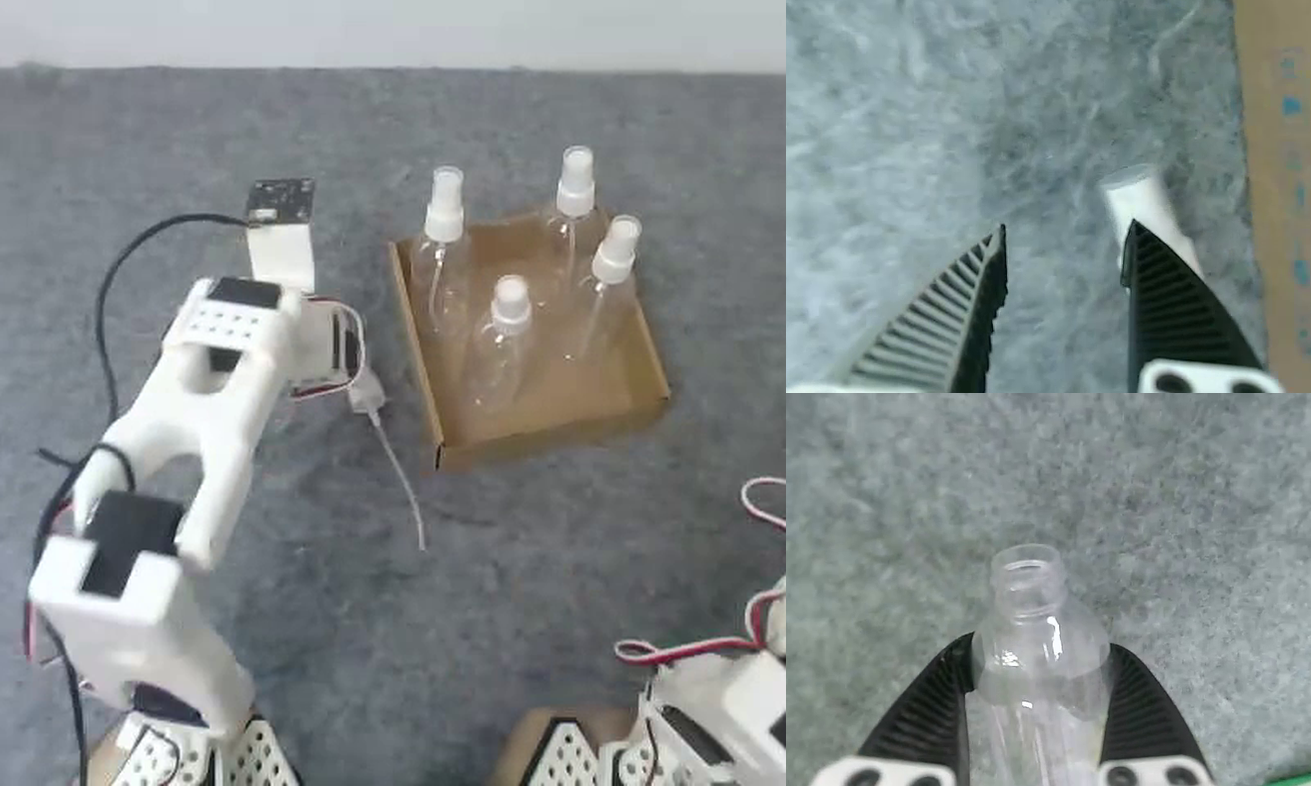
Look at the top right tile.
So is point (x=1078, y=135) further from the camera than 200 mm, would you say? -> nope
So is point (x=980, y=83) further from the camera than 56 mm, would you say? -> yep
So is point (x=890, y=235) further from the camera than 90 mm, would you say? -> yep
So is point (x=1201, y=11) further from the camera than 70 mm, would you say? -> yep
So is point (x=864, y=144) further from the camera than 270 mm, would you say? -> nope
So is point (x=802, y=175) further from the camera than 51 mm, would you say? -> yep
